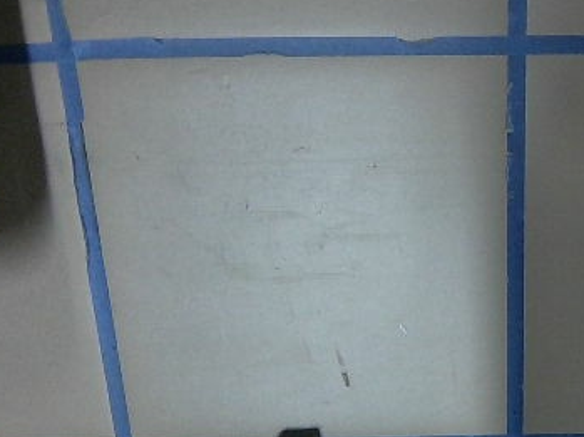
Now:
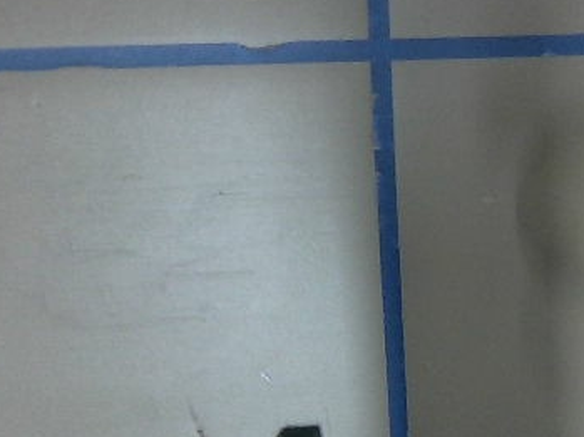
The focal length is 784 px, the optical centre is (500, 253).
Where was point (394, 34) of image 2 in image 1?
[529, 31]
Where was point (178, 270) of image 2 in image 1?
[334, 232]
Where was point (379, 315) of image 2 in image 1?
[502, 279]
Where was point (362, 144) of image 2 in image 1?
[497, 128]
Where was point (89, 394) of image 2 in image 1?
[253, 336]
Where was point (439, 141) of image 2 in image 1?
[564, 127]
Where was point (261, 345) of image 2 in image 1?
[400, 301]
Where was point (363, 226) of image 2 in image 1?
[494, 200]
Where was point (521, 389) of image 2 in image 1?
out of view
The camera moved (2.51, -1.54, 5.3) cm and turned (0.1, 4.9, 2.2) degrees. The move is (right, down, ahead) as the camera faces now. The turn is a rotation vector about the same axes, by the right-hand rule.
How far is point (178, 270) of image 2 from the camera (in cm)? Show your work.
In image 1: (334, 232)
Lens distortion: small
Without the rotation = (334, 232) rotated by (-0.1, -4.9, -2.2) degrees = (262, 241)
Disparity in x = 262 - 178 = 84 px
Pixels from centre = 262 - 500 = -238 px
Depth = (focal length × move right - pixels from centre × move ahead) / disparity = (784 × 2.51 - (-238) × 5.3) / 84 = (1967.84 - (-1261.4)) / 84 = 3229.24 / 84 = 38.4 cm
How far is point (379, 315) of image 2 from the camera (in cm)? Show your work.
In image 1: (502, 279)
Lens distortion: small
Without the rotation = (502, 279) rotated by (-0.1, -4.9, -2.2) degrees = (436, 282)
Disparity in x = 436 - 379 = 57 px
Pixels from centre = 436 - 500 = -64 px
Depth = (focal length × move right - pixels from centre × move ahead) / disparity = (784 × 2.51 - (-64) × 5.3) / 57 = (1967.84 - (-339.2)) / 57 = 2307.04 / 57 = 40.5 cm
